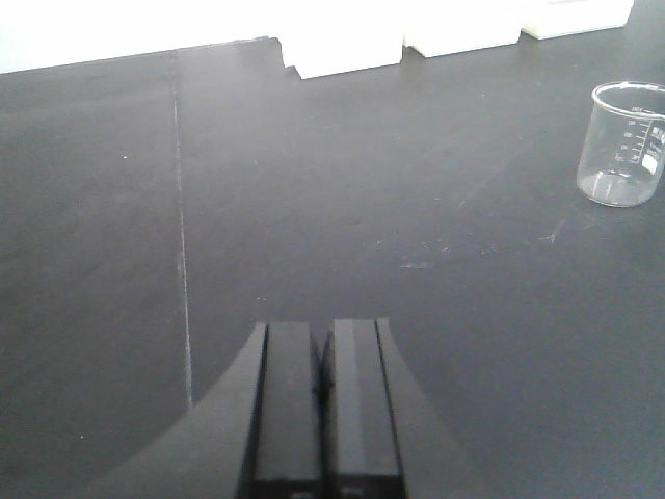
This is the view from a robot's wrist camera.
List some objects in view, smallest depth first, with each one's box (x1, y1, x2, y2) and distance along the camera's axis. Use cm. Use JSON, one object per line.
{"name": "clear glass beaker", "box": [577, 81, 665, 207], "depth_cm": 35.3}
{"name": "white box", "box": [278, 0, 403, 79], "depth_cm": 60.2}
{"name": "white box", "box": [404, 0, 528, 57], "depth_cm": 63.3}

